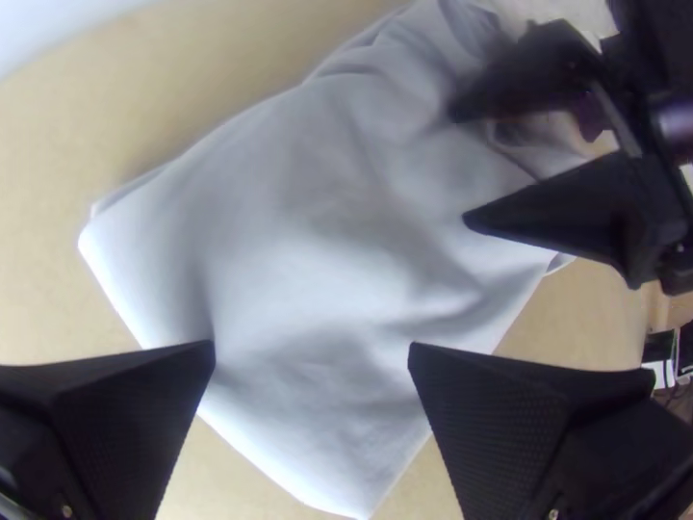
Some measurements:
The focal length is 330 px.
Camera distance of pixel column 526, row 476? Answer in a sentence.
The camera is separated from pixel column 526, row 476 by 5.0 cm.
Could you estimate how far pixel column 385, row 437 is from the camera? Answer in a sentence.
The camera sees pixel column 385, row 437 at a depth of 11.7 cm.
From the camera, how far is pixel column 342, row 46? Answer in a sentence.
Pixel column 342, row 46 sits 24.1 cm from the camera.
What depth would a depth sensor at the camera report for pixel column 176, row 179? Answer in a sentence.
Pixel column 176, row 179 lies at roughly 10.9 cm from the camera.
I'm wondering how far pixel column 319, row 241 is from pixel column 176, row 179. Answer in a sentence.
The Euclidean distance from pixel column 176, row 179 to pixel column 319, row 241 measures 5.8 cm.
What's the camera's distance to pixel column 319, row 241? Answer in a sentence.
The depth of pixel column 319, row 241 is 12.0 cm.
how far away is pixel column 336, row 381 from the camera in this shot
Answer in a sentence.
From the viewpoint of this photo, pixel column 336, row 381 is 11.5 cm away.
